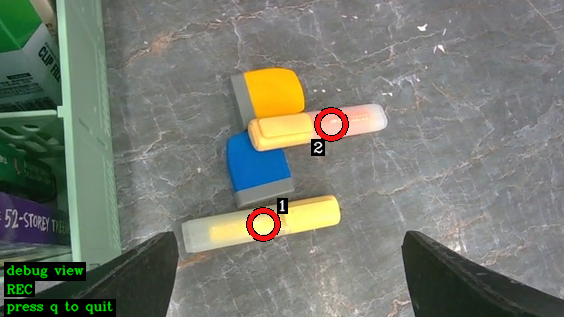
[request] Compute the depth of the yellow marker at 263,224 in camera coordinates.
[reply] 286 mm
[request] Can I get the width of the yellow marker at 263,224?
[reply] 23 mm
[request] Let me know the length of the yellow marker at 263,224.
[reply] 117 mm
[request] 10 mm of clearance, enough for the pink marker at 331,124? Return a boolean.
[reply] false
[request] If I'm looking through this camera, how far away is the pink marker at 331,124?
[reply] 297 mm
